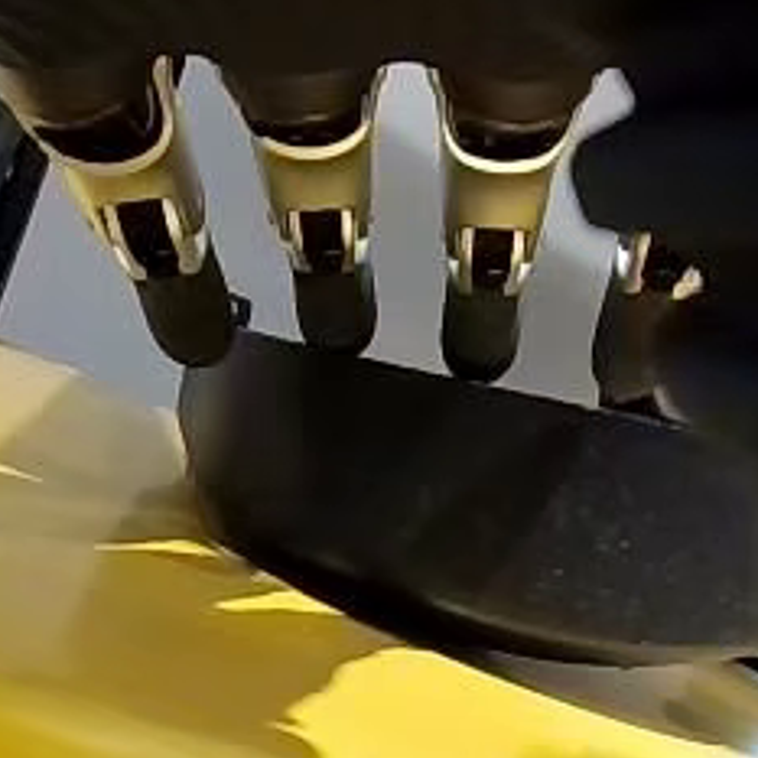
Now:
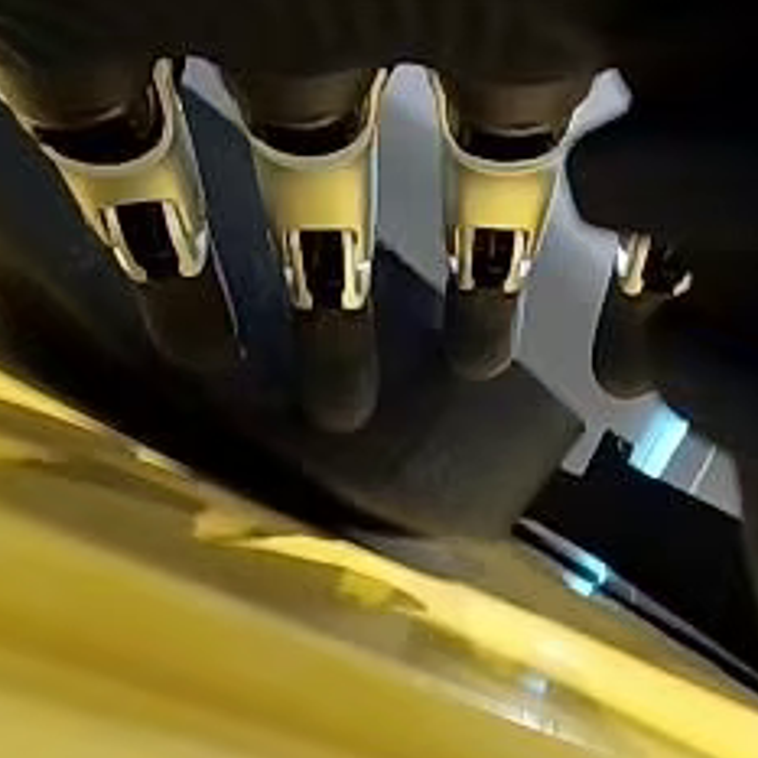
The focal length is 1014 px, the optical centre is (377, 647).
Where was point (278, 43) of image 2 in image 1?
on the gripper
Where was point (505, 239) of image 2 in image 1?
on the gripper
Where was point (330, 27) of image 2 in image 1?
on the gripper
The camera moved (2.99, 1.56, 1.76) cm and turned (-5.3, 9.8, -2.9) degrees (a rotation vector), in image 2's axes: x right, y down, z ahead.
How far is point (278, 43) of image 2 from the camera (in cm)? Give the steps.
In image 1: it moves with the camera, so can't triangulate
Depth ≈ 7.6 cm
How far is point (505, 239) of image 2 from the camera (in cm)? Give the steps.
In image 1: it moves with the camera, so can't triangulate
Depth ≈ 17.0 cm
